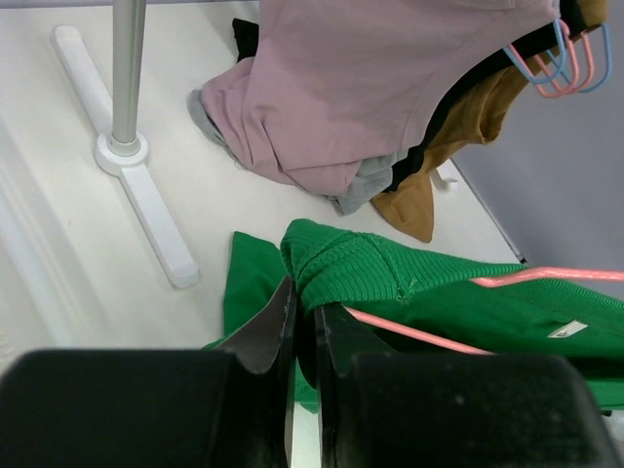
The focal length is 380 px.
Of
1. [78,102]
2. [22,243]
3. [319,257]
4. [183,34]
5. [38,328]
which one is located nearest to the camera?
[319,257]

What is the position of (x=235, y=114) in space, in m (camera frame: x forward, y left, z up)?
(0.526, 0.108, 0.171)

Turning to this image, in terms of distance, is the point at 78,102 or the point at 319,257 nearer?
the point at 319,257

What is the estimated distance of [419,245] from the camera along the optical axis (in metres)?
0.618

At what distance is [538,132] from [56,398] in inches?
31.16

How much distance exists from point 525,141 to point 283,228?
1.613 ft

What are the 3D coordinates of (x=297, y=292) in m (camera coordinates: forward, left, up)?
(0.122, 0.005, -0.018)

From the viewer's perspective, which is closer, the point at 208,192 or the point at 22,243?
the point at 22,243

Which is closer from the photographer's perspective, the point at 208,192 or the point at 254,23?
the point at 208,192

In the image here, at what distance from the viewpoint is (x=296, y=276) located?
0.124 m

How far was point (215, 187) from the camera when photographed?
19.92 inches

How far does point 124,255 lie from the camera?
0.425m

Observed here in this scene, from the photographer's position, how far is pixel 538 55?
1.257ft

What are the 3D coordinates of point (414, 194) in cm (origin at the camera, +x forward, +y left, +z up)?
(63.8, -17.0, 7.2)

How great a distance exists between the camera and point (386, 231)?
0.599 meters

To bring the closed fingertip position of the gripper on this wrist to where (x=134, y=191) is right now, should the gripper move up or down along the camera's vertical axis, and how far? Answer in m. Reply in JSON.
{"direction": "up", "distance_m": 0.073}

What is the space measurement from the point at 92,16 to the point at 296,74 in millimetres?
302

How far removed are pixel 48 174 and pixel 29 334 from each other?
18.0 centimetres

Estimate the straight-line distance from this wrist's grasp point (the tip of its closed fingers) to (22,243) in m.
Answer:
0.275

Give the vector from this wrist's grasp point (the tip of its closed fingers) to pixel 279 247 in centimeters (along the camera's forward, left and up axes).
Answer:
(35.9, 4.4, 0.7)

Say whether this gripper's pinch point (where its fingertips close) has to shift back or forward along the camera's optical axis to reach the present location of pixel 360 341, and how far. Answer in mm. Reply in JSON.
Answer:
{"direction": "back", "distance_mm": 65}

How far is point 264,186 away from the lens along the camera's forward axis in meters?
0.537

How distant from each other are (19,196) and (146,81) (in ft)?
0.750

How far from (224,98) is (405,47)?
258mm

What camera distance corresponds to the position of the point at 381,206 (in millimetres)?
596

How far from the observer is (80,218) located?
0.421 metres

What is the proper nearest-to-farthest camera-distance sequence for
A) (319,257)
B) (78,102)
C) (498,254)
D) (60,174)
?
1. (319,257)
2. (60,174)
3. (78,102)
4. (498,254)
